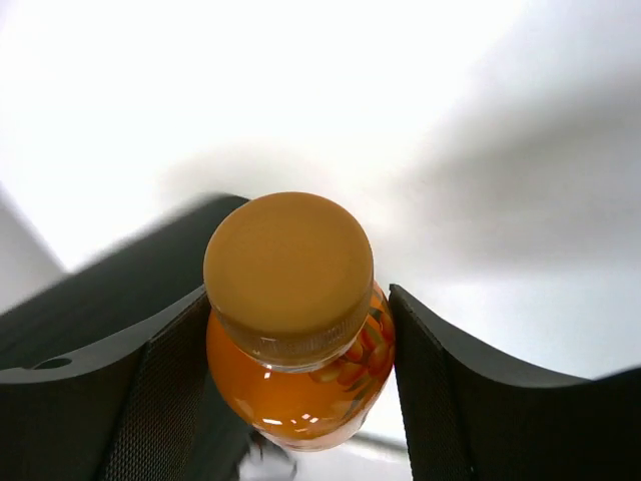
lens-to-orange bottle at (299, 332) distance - 8.1 centimetres
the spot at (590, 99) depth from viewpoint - 21.7 centimetres
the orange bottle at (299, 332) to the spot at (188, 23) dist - 34.0 centimetres
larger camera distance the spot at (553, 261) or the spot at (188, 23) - The spot at (188, 23)
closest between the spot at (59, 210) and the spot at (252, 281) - The spot at (252, 281)
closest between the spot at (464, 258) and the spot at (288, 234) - The spot at (288, 234)
